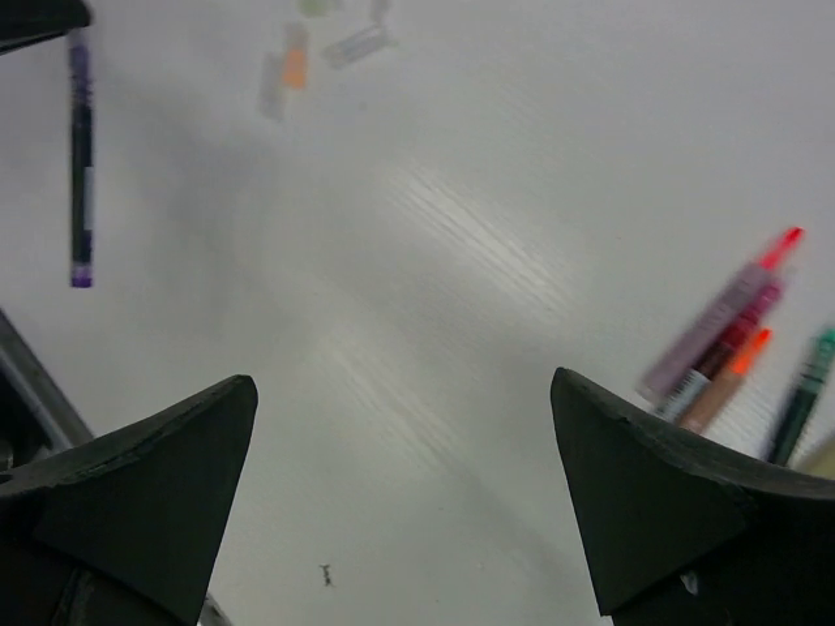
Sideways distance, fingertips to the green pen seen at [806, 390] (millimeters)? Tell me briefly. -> For the green pen seen at [806, 390]: 178 millimetres right.
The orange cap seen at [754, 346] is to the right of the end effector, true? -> Yes
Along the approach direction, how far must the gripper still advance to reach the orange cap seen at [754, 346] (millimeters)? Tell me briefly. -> It's 59 millimetres.
